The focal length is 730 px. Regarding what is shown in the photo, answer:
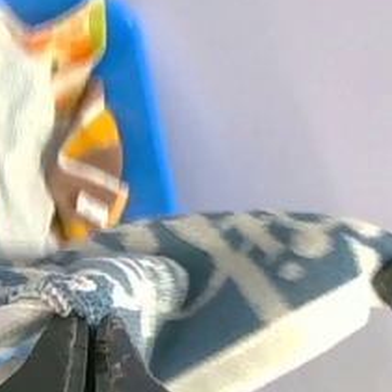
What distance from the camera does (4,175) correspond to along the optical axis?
0.711m

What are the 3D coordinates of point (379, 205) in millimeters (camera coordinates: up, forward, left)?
(-11, 781, -188)

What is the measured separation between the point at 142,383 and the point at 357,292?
17.6 cm

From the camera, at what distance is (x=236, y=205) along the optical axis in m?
0.851

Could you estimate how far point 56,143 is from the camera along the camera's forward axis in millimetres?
774

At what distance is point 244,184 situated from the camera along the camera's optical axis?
840 mm

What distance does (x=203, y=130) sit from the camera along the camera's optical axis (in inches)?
33.35

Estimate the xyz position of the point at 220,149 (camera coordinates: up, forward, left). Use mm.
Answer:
(52, 843, -26)

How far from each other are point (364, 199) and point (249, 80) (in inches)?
6.97

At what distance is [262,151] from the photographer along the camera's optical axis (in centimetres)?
82.3

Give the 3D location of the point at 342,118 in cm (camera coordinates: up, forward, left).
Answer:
(8.0, 77.9, -14.9)

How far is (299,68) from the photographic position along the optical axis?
78.8 cm

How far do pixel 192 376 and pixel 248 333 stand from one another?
26 mm

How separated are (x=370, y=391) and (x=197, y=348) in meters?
0.612

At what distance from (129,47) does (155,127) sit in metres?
0.097

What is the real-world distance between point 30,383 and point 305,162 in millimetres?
725

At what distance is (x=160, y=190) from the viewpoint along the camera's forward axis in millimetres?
817

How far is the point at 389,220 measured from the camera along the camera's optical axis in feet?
2.556
